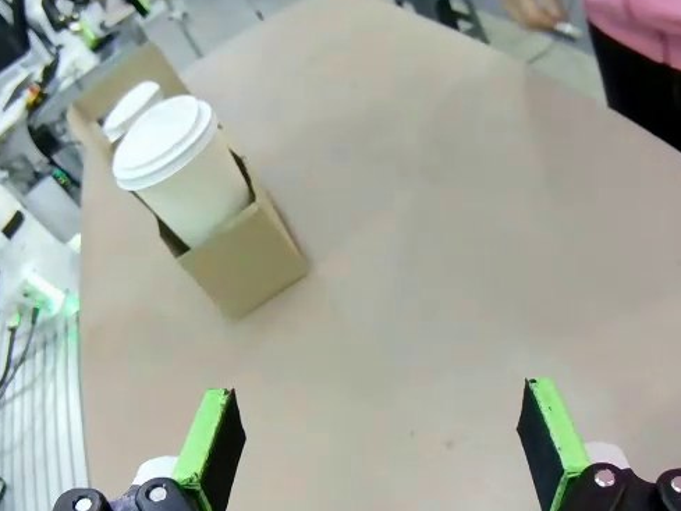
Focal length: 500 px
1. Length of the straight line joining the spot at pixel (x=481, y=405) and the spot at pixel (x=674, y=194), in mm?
Roughly 235 mm.
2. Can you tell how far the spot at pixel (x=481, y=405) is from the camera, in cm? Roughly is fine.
Roughly 31 cm.
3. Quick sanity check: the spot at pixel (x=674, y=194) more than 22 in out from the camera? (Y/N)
N.
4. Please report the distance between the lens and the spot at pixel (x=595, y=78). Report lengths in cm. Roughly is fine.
Roughly 181 cm.
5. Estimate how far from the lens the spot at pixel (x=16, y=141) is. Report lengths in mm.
Roughly 2068 mm.
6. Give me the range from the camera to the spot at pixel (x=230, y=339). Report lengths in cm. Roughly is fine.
Roughly 44 cm.
